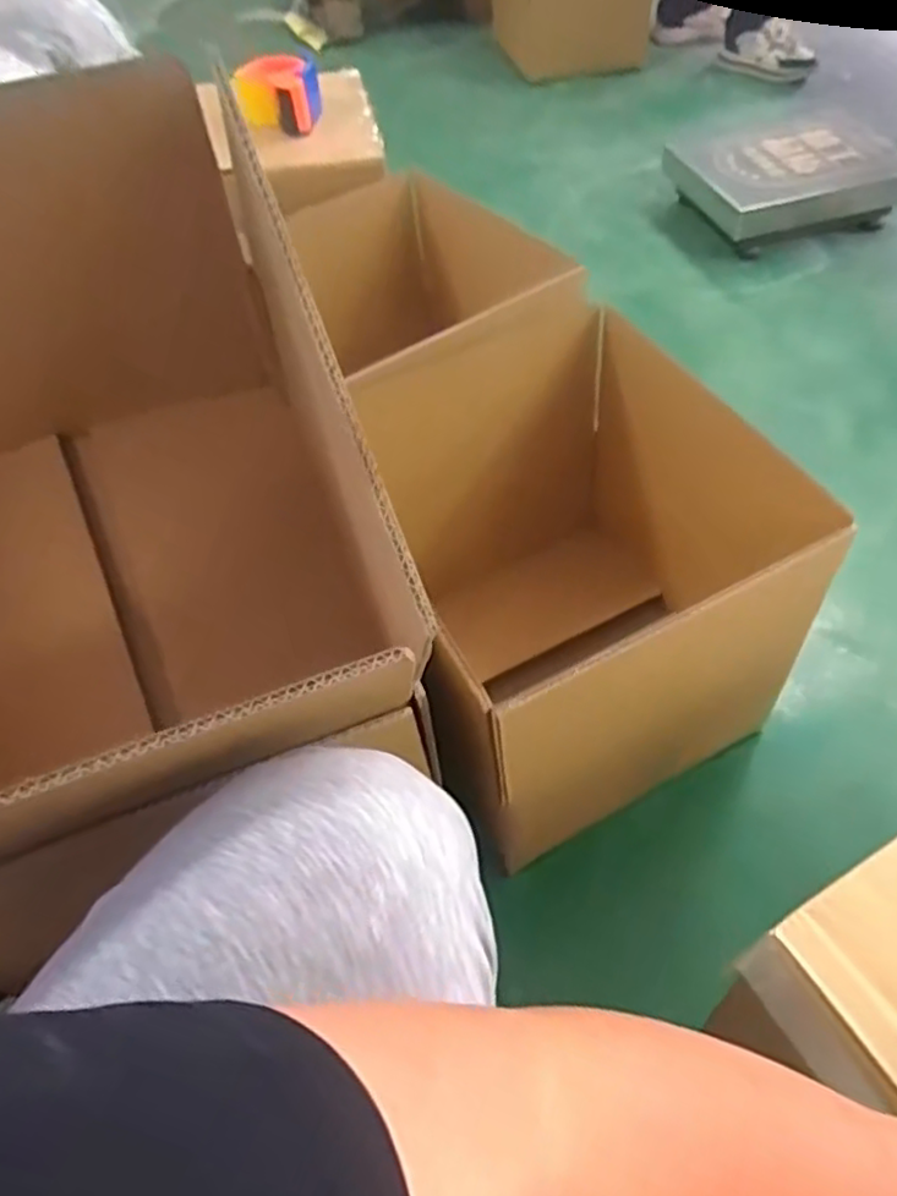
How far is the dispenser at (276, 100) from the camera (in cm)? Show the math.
Endpoints: (234, 93), (321, 94)
True size ~ 11.5 cm
Apparent size = sqrt((321 - 234)**2 + (94 - 93)**2) = 87 px
Focal length ~ 790 px
Depth = focal length * true size / apparent size = 790 * 11.5 / 87 = 104.4 cm
